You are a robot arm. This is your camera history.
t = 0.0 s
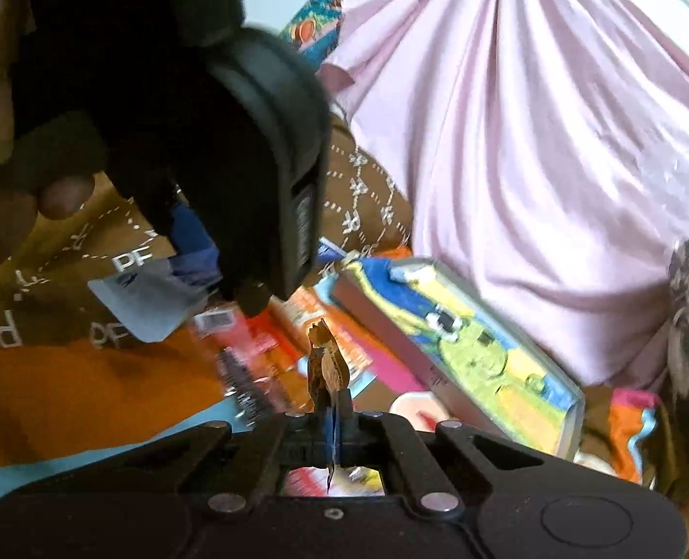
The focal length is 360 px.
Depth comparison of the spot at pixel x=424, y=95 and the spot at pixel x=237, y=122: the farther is the spot at pixel x=424, y=95.
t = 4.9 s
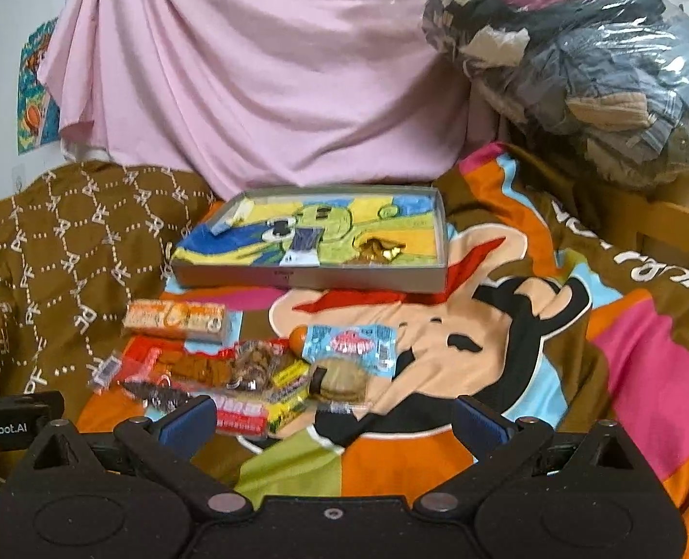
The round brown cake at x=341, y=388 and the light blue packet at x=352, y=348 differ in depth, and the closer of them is the round brown cake.
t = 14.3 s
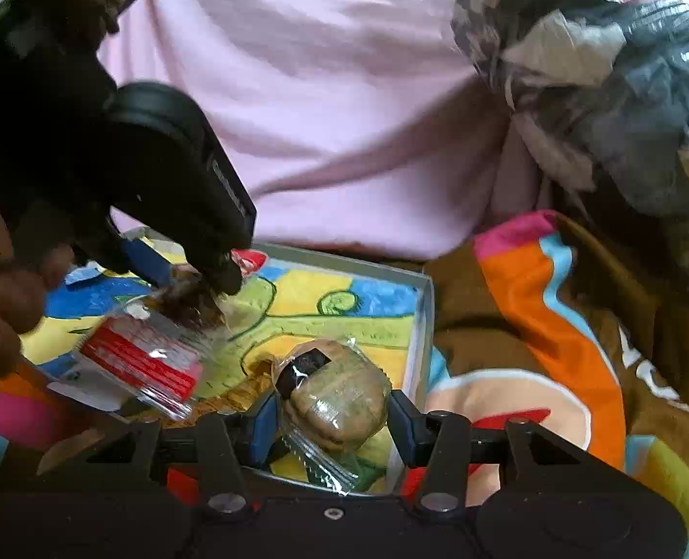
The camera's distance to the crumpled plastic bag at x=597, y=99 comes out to 0.228 m.
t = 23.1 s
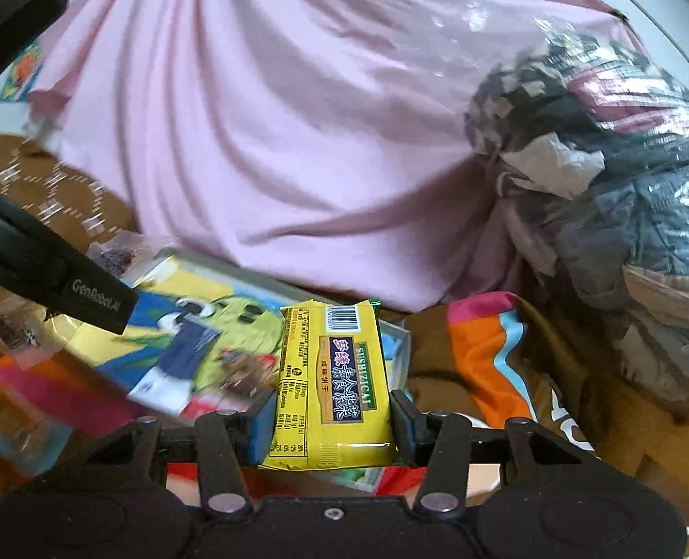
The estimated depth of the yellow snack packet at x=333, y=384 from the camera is 0.144 m.
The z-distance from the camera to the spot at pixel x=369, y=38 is 0.530 m.
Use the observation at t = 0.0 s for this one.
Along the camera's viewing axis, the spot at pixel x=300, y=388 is 0.301 m out.
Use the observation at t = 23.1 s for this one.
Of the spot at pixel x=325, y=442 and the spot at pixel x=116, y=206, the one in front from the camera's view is the spot at pixel x=325, y=442.
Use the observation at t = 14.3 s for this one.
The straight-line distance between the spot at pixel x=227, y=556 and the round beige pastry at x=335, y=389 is 0.093 m.
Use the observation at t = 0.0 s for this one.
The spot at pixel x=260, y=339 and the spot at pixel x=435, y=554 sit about 0.294 m from each other.
